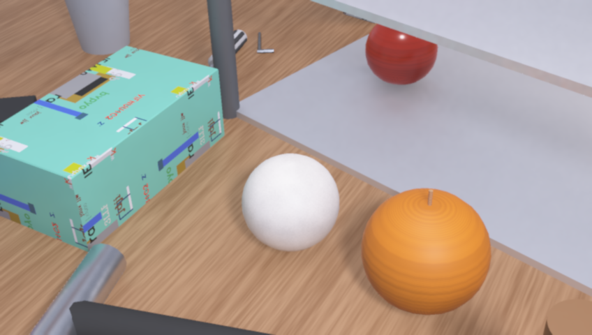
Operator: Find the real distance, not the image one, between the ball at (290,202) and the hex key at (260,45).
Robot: Roughly 33.5 cm.
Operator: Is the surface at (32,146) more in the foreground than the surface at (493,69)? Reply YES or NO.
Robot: YES
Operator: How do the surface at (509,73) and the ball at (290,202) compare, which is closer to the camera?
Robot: The ball at (290,202) is in front.
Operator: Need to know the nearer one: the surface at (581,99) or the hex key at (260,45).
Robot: The surface at (581,99) is closer to the camera.
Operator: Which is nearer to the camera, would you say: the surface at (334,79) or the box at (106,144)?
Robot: The closer one is the box at (106,144).
